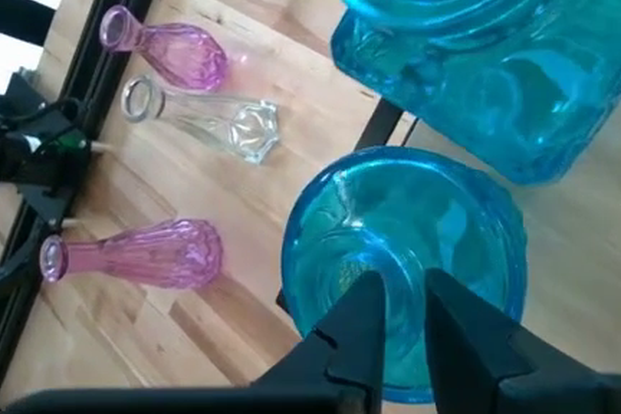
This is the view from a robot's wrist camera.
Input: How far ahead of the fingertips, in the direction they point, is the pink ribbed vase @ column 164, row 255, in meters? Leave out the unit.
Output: 0.282
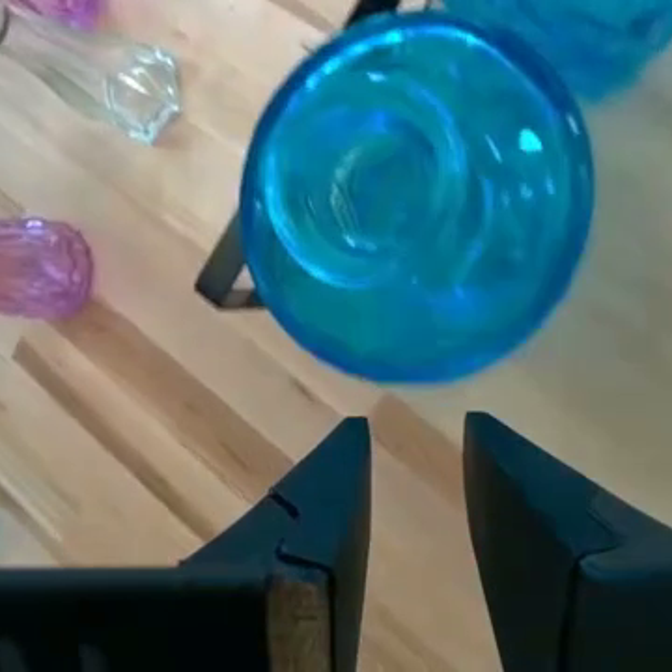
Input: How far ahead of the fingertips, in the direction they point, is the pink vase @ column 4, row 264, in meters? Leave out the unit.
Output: 0.270
